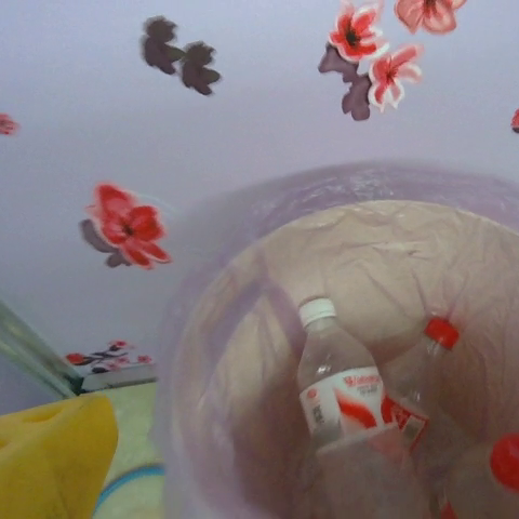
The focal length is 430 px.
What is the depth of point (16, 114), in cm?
35.3
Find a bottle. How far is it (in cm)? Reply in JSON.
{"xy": [367, 467], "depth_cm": 30.3}
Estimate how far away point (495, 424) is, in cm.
40.1
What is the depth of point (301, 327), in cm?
40.9
